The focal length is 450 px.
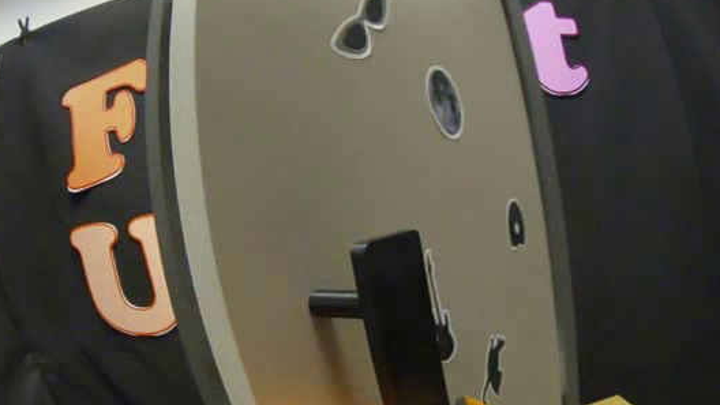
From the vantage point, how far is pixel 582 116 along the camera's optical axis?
0.833 m

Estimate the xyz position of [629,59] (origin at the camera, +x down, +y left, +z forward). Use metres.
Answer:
(-0.387, -0.597, 0.838)

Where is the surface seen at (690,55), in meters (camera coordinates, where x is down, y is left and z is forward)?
(-0.429, -0.781, 0.812)

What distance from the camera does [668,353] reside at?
2.575 ft

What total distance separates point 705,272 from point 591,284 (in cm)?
32.5

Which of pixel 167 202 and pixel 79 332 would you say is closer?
pixel 167 202

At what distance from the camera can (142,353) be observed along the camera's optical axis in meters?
0.823

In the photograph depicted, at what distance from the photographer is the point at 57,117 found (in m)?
0.866

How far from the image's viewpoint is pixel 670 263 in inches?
31.57

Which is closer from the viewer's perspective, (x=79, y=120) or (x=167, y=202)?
(x=167, y=202)

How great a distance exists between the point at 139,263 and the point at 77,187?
25.4 cm

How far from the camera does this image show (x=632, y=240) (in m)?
0.810

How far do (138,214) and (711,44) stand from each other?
1352mm

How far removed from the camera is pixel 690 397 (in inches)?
30.32

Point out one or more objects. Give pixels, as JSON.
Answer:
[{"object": "shoe cabinet door", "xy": [351, 172]}, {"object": "dark handle", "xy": [408, 364]}]

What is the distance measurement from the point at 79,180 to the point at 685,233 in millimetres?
1352

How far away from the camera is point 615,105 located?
0.831 m
